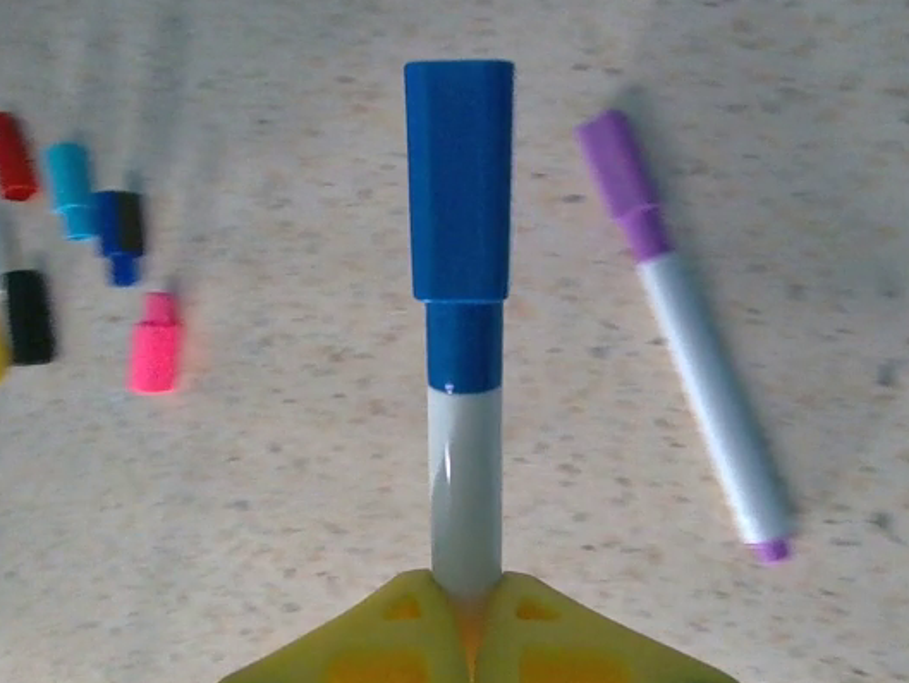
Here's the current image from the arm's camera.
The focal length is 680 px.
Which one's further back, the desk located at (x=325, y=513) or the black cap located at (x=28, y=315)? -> the black cap
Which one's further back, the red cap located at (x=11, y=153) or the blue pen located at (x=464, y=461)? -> the red cap
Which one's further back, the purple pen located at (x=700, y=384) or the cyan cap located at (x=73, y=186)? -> the cyan cap
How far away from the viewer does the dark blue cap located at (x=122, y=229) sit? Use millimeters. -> 236 millimeters
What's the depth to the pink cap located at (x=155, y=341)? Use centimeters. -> 23.3 centimeters
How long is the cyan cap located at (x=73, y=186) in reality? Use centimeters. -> 3.7 centimeters
